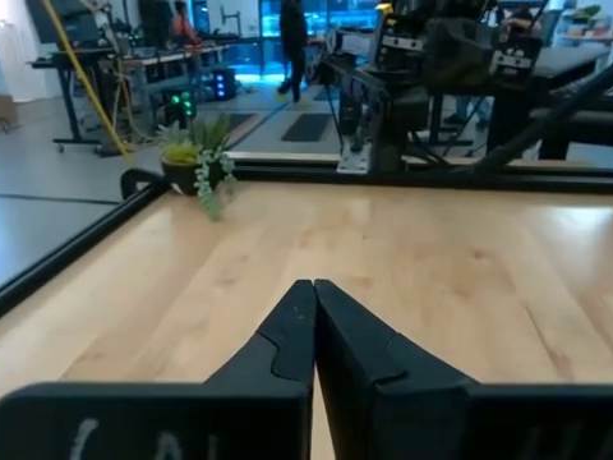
[request] Which one is more distant from the lens: the point at 423,176 or the point at 82,371?
[reply] the point at 423,176
[request] What is the distance between the camera and the point at 3,124, in inches? Round it.
[reply] 200 in
[request] Relative to the camera, is the point at 107,339 farther off than the point at 443,433? True or false?
[reply] true
[request] how much further is the point at 13,234 than the point at 434,84 from the cam
Report lengths in inches. Round it.
[reply] 81 in
